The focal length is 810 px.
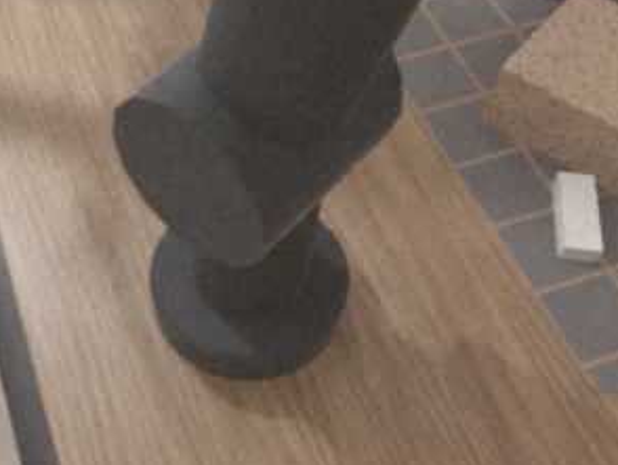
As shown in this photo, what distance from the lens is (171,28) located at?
712mm

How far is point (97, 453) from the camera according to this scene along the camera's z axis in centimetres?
48.6

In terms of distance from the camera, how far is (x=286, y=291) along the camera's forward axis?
499 millimetres

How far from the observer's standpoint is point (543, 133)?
2.121ft

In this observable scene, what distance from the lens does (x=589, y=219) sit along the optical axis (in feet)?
1.999

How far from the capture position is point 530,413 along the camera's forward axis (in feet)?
1.746

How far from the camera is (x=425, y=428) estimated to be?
1.702ft
